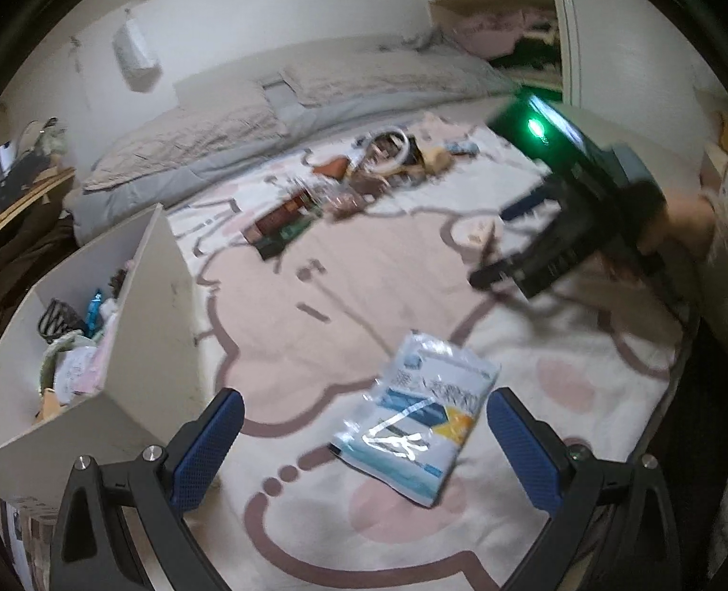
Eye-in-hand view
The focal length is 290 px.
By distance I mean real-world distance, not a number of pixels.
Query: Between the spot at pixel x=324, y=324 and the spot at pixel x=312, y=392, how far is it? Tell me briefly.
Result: About 6.1 centimeters apart.
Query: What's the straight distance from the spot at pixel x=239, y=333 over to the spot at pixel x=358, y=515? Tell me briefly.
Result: approx 17.9 centimeters
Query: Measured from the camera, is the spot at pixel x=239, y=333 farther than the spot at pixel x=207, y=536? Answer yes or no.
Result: yes
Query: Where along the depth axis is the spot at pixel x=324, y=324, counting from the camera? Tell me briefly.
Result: About 23.2 centimeters from the camera.
